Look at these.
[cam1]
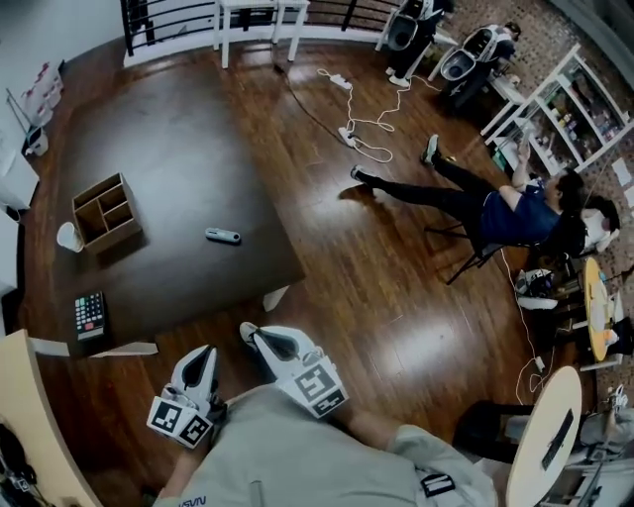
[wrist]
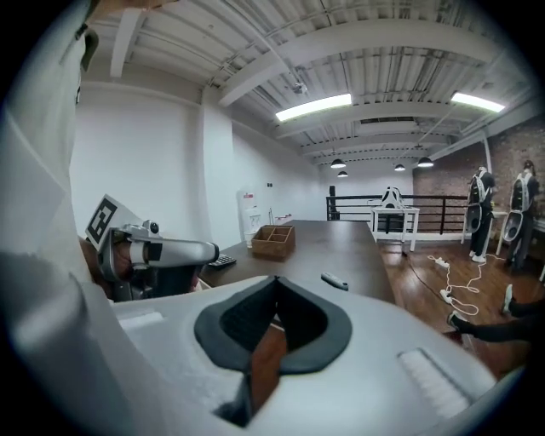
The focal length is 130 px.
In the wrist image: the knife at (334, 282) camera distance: 0.3 metres
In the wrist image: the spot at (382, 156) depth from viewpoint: 3.7 metres
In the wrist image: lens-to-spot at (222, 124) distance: 1.7 metres
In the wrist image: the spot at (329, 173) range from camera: 5.3 metres
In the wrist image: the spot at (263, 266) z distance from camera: 0.5 metres
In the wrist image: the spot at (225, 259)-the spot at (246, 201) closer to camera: The spot at (225, 259)
